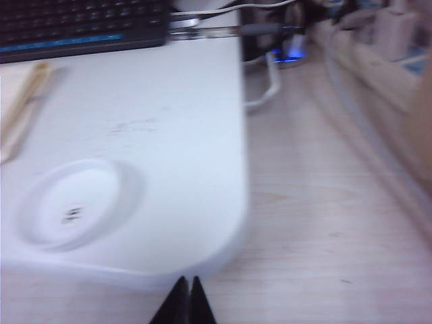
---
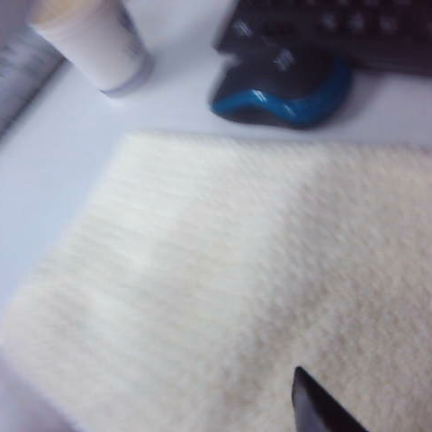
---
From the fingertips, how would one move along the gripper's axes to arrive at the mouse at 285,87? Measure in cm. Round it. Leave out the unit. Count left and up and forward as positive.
[-7, 2, 19]

